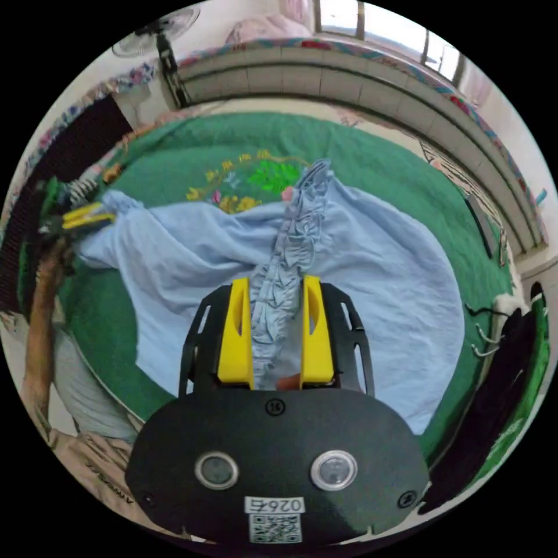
Operator: What's the range from the camera to pixel (178,193)? (Unit: cm) No need to be exact. Number only.
Robot: 27
Operator: How far is pixel (178,193) away from pixel (150,199)? (Unit: cm) No need to be exact. Number only.
Robot: 8
Operator: Estimate the distance from the camera to pixel (153,195). (Unit: cm) No need to be exact. Number only.
Robot: 27
Operator: what depth is pixel (150,199) at
(Unit: cm) No need to be exact. Number only.
Robot: 26
